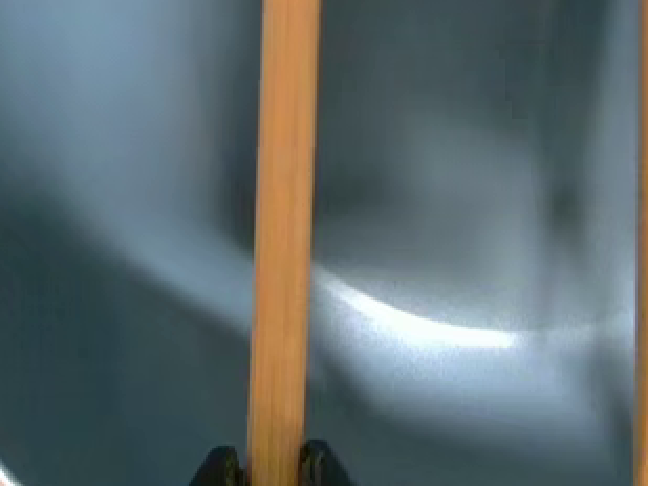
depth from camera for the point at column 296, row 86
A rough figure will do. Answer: About 9 centimeters from the camera.
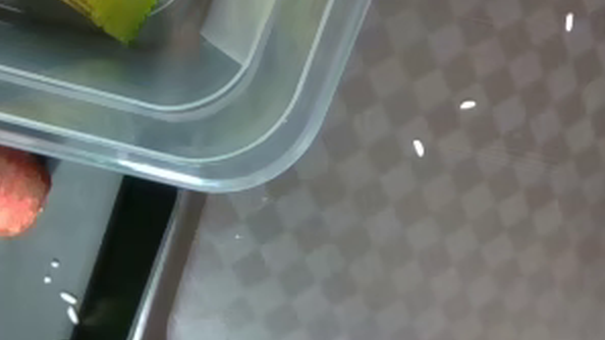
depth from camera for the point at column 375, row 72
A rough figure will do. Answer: About 23 centimeters from the camera.
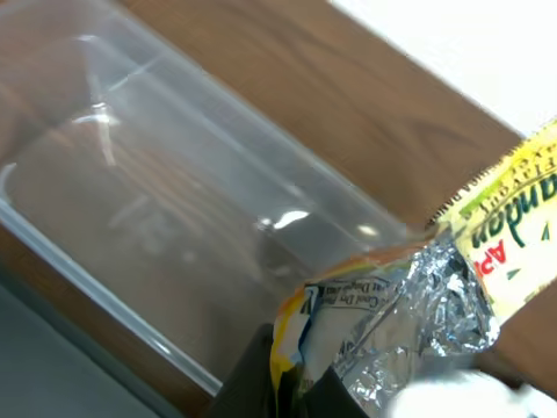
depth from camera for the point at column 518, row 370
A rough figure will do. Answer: About 32 centimeters from the camera.
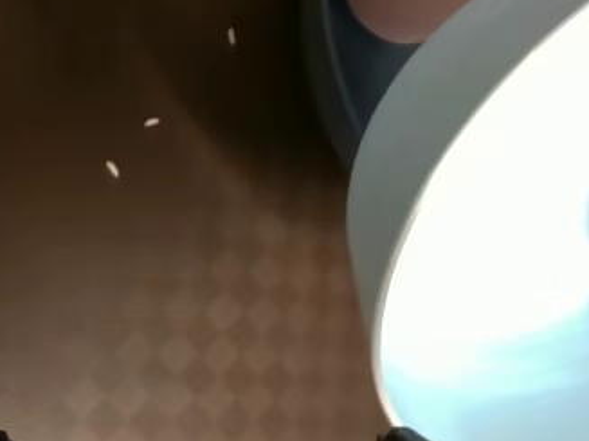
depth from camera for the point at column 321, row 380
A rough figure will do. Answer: About 25 centimeters from the camera.
